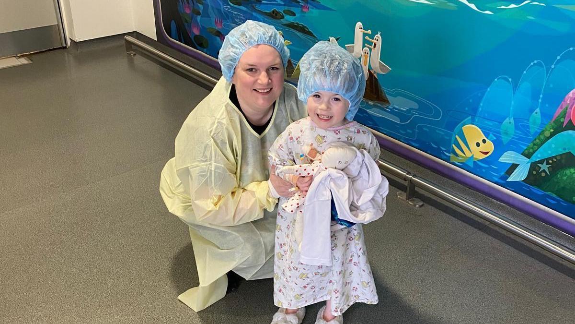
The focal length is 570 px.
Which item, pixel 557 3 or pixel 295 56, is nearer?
pixel 557 3

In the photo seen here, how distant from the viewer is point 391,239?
2.58 metres

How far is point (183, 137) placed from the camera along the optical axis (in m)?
2.07

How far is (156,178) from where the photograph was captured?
3.03 meters

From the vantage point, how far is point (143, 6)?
4.88m

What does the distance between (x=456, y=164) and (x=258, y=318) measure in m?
1.35

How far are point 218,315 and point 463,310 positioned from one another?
3.06 feet

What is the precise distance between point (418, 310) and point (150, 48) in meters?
3.07

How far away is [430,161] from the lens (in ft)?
9.93

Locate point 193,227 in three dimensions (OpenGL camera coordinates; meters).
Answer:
(-0.36, -0.25, -2.21)

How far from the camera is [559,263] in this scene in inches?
96.3

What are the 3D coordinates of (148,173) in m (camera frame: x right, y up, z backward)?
(-0.75, -0.06, -3.08)

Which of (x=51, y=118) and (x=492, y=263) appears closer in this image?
(x=492, y=263)

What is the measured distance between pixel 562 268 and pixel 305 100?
4.76 ft

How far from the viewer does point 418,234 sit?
8.59 feet

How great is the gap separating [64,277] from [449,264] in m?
1.60

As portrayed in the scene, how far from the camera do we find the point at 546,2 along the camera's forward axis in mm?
2287

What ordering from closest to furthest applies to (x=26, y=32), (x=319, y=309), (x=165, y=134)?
1. (x=319, y=309)
2. (x=165, y=134)
3. (x=26, y=32)

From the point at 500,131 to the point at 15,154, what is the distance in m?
2.61

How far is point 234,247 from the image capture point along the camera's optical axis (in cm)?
213

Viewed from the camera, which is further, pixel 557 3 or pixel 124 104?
pixel 124 104

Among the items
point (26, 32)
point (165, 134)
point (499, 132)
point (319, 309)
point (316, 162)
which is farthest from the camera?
point (26, 32)

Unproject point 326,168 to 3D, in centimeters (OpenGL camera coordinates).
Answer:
(12, -2, -170)
